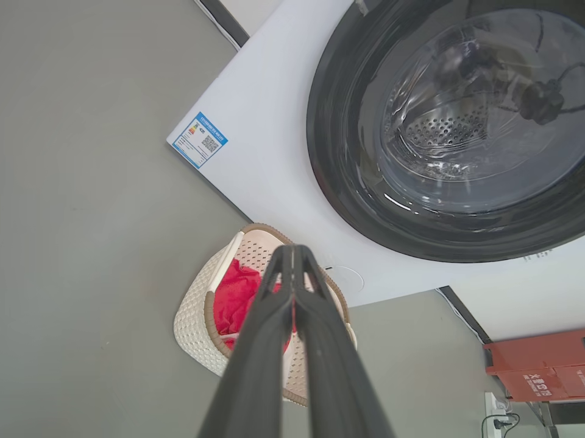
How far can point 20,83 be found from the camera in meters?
0.469

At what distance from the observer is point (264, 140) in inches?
20.85

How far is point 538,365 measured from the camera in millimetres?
1311

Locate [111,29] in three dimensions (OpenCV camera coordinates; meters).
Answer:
(-0.397, -0.415, 0.626)

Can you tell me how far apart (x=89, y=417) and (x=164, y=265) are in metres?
0.231

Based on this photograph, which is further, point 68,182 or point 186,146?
point 186,146

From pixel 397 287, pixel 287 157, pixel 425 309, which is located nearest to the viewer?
pixel 287 157

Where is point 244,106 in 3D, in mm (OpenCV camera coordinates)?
(-81, -191, 499)

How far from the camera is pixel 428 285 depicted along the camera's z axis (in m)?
0.653

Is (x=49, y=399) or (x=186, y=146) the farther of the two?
(x=186, y=146)

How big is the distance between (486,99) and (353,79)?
0.659 ft

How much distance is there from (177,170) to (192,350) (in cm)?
35.5

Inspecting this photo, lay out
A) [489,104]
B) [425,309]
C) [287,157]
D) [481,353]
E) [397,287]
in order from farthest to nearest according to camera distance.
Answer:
[481,353] > [425,309] > [397,287] > [287,157] > [489,104]

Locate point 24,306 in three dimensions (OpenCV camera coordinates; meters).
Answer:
(-0.347, 0.114, 0.380)

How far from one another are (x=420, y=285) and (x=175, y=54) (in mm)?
810

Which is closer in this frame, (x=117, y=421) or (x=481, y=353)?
(x=117, y=421)

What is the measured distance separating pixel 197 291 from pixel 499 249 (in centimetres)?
50.9

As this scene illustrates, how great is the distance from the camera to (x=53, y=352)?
0.385 meters

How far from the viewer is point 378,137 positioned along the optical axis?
0.482 metres

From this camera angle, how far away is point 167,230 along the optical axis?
1.825 ft

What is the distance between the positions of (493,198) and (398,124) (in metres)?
0.212

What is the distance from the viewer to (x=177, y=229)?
0.570 meters

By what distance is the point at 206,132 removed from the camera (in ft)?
1.828
